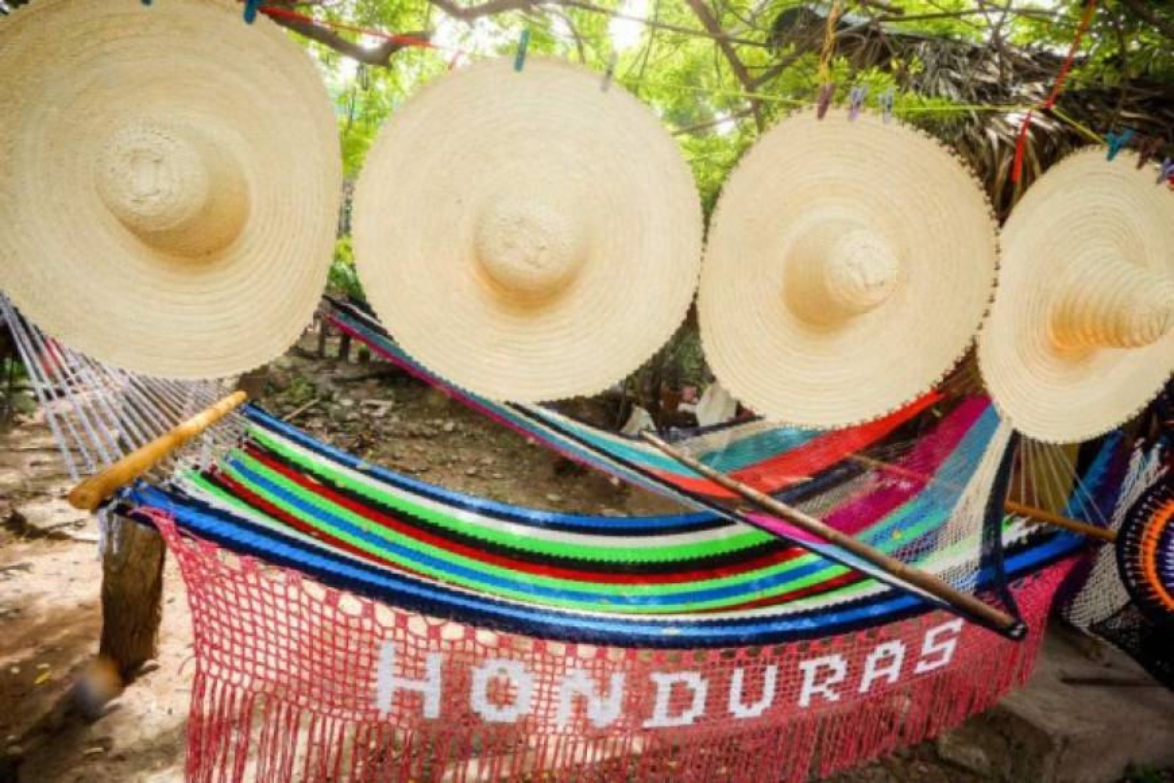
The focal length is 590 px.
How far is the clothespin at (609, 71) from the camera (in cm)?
124.7
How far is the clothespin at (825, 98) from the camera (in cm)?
133.2
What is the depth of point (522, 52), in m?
1.202
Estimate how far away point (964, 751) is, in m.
2.506
